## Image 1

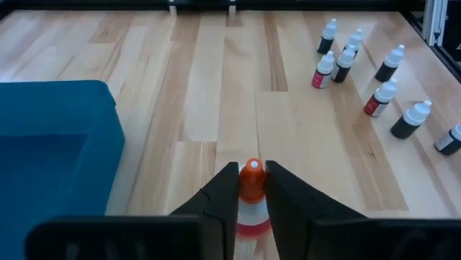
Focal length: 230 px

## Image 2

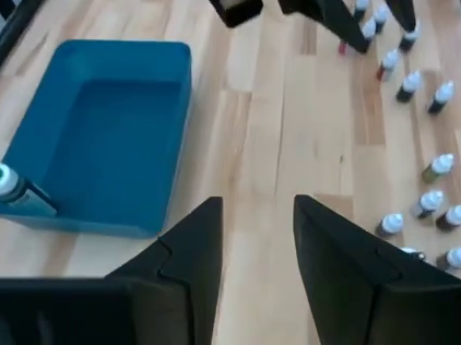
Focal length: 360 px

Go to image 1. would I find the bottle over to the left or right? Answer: right
